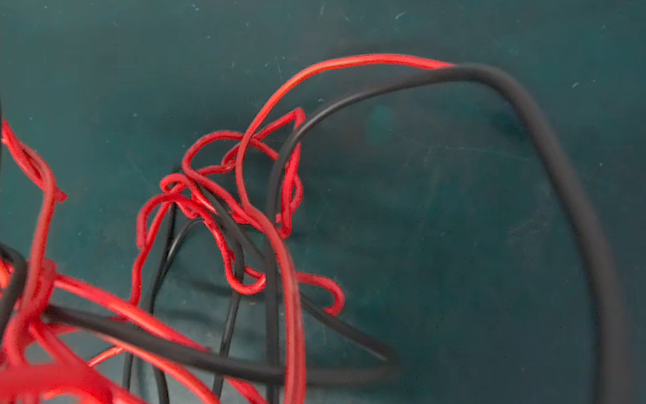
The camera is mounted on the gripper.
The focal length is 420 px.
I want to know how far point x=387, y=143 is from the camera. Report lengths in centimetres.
17.2 centimetres.
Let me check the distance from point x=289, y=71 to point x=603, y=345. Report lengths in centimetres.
14.2 centimetres.
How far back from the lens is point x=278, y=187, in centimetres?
16.9 centimetres.
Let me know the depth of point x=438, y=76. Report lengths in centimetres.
17.3 centimetres.
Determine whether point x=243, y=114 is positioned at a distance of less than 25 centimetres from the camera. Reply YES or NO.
YES.
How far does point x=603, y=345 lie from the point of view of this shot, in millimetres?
155 millimetres.
